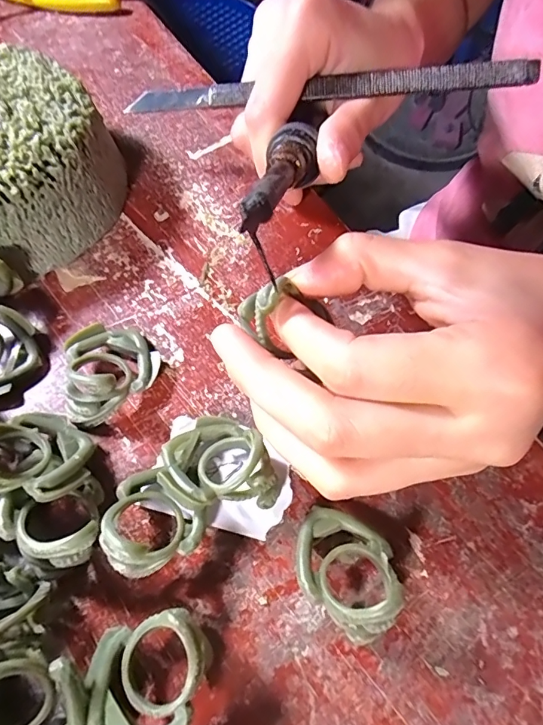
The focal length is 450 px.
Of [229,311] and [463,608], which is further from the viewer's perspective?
[229,311]

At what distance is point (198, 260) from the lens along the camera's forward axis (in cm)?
19.9

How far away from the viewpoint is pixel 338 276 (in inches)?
5.49

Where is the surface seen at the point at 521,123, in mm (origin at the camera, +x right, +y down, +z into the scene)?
(121, -116, 216)

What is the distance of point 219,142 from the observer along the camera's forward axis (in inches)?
9.13

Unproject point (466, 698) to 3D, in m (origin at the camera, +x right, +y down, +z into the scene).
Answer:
(0.057, 0.098, 0.132)

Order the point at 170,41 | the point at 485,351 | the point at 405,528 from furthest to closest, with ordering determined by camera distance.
the point at 170,41, the point at 405,528, the point at 485,351

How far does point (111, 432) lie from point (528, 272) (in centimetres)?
14.9

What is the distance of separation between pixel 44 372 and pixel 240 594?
0.109 meters

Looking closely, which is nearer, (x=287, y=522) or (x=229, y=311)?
(x=287, y=522)

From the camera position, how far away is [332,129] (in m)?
0.164

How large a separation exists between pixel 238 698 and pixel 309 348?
0.104 meters

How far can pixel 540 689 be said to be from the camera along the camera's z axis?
0.133m

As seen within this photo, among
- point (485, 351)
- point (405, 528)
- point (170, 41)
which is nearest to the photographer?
point (485, 351)

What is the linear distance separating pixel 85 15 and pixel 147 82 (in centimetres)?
7.8

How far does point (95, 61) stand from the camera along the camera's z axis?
25.9cm

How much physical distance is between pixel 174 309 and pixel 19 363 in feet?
0.205

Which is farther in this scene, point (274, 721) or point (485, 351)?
point (274, 721)

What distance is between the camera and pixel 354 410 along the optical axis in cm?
11.5

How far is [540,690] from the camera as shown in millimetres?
133

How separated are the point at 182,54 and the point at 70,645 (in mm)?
300

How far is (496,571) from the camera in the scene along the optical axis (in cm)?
14.6

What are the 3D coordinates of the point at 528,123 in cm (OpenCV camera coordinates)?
(12.3, -11.4, 21.3)
